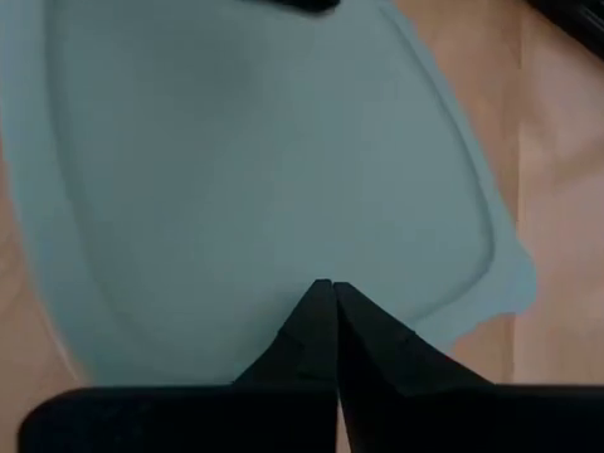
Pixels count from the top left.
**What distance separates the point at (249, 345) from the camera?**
165 mm

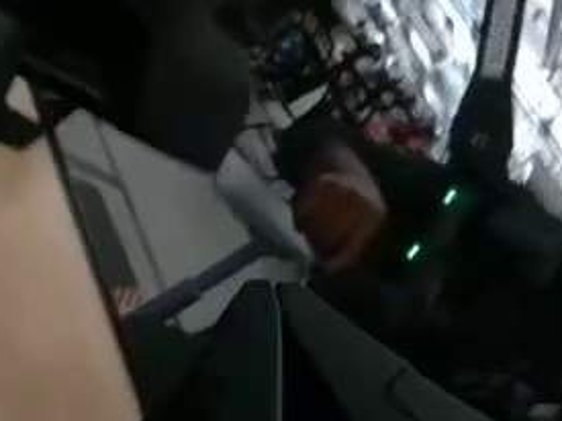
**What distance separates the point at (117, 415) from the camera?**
369 mm

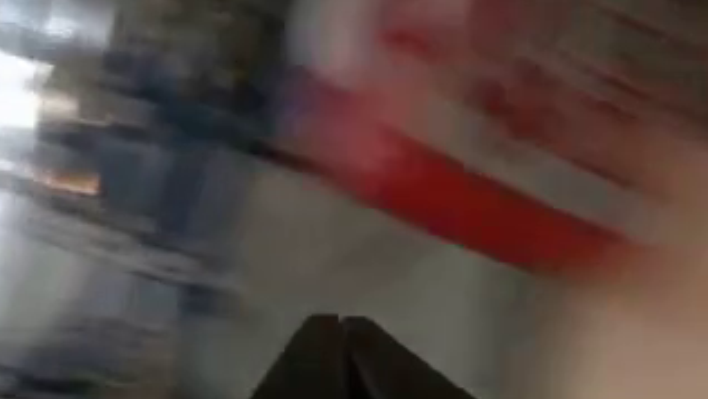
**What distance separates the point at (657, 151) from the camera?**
370 mm

